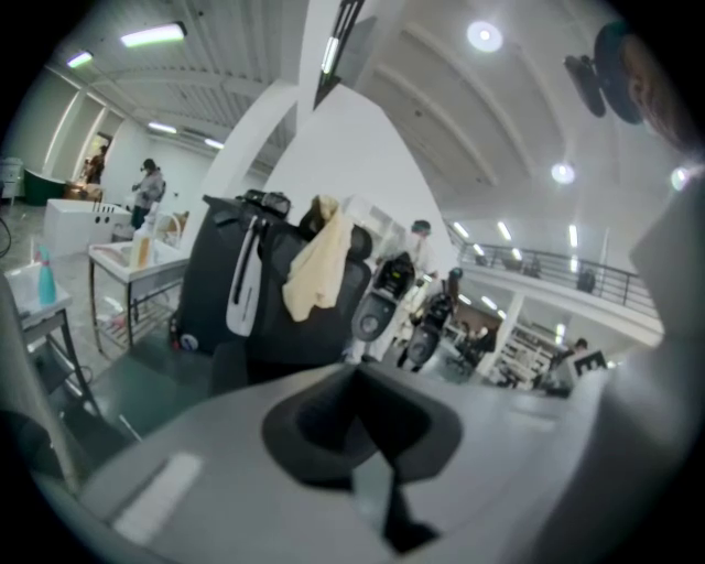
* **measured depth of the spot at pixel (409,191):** 252 cm
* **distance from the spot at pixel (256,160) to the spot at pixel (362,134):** 288 cm
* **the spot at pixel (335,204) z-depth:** 60 cm
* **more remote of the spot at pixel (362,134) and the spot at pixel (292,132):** the spot at pixel (362,134)
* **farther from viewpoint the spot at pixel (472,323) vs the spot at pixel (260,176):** the spot at pixel (472,323)
